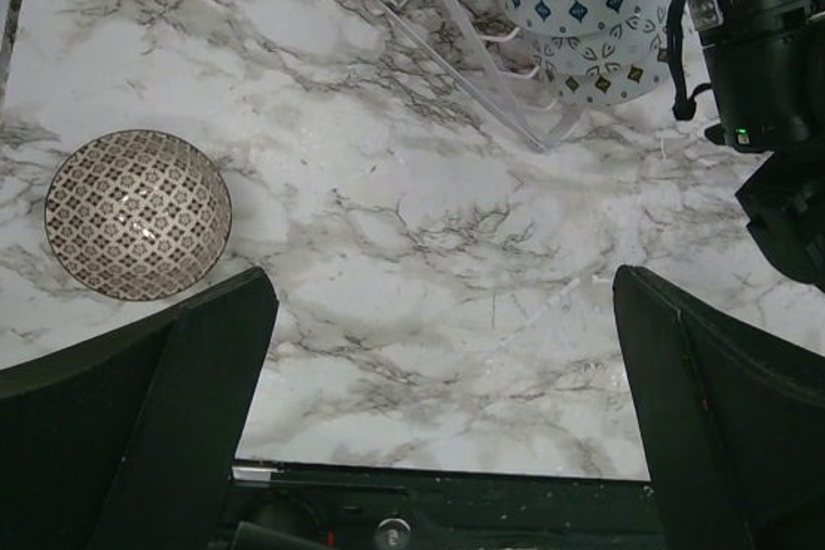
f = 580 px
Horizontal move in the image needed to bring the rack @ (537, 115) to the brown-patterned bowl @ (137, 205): left.
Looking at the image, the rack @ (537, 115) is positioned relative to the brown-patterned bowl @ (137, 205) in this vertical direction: up.
